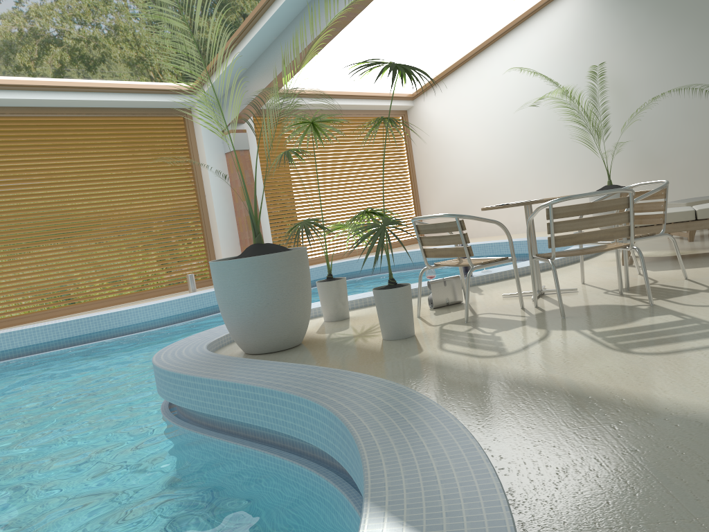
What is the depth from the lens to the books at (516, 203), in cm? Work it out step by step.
Edges: (497, 206), (531, 201)
Real size across the view ~ 26.4 cm
Apparent size = sqrt((531 - 497)**2 + (206 - 201)**2) = 34 px
Focal length ~ 610 px
Depth = focal length * real size / apparent size = 610 * 26.4 / 34 = 473.6 cm
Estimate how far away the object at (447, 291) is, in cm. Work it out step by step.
Edges: (428, 298), (462, 291)
Real size across the view ~ 27.7 cm
Apparent size = sqrt((462 - 428)**2 + (298 - 291)**2) = 35 px
Depth = focal length * real size / apparent size = 610 * 27.7 / 35 = 482.8 cm
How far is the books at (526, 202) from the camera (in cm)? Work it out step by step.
Edges: (510, 203), (547, 198)
Real size across the view ~ 28.3 cm
Apparent size = sqrt((547 - 510)**2 + (203 - 198)**2) = 37 px
Depth = focal length * real size / apparent size = 610 * 28.3 / 37 = 466.6 cm
